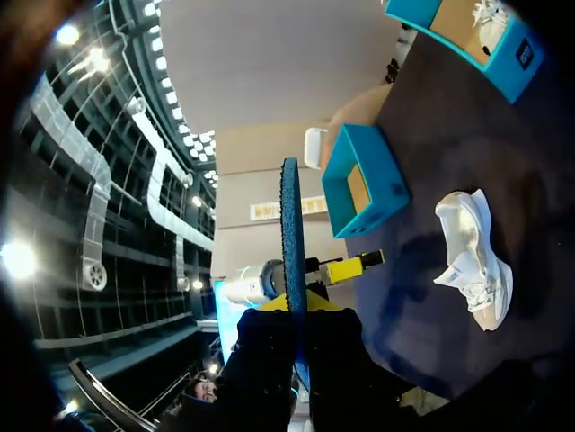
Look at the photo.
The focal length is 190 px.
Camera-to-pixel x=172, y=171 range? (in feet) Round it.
18 ft
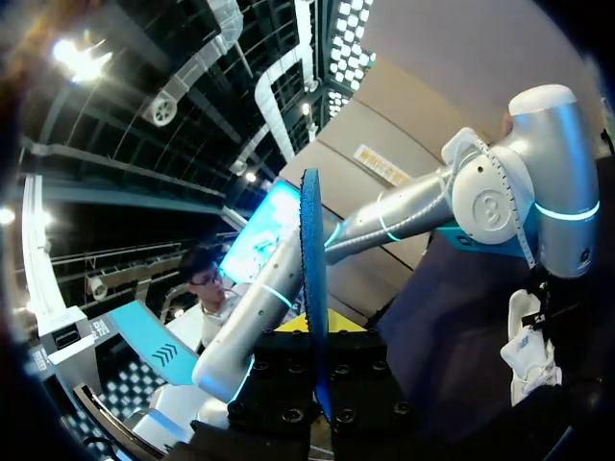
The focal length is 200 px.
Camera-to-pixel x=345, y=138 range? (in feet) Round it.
7 ft
